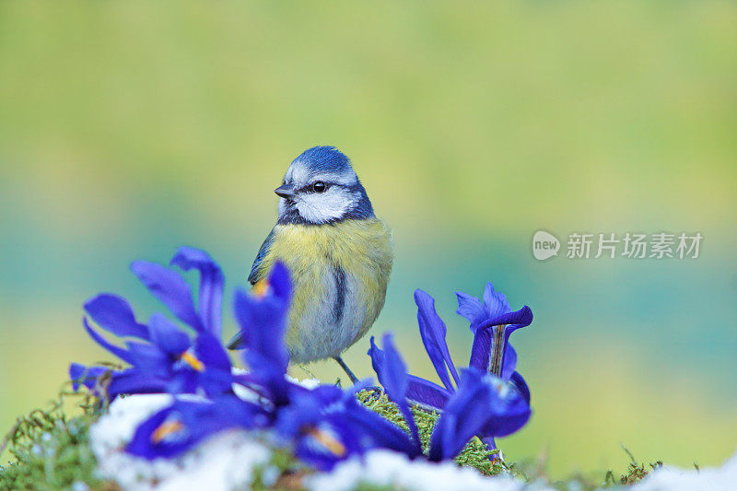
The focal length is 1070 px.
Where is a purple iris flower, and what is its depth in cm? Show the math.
Location: (483, 349)
Opposite edges: (385, 386), (529, 309)
Apparent span = sqrt((529 - 385)^2 + (386 - 309)^2) = 163 px
Actual span ≈ 5.0 cm
Depth = focal length * actual span / apparent span = 1070 * 5.0 / 163 = 32.8 cm
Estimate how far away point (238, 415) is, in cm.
27.8
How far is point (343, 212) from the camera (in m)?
0.49
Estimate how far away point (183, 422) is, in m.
0.27
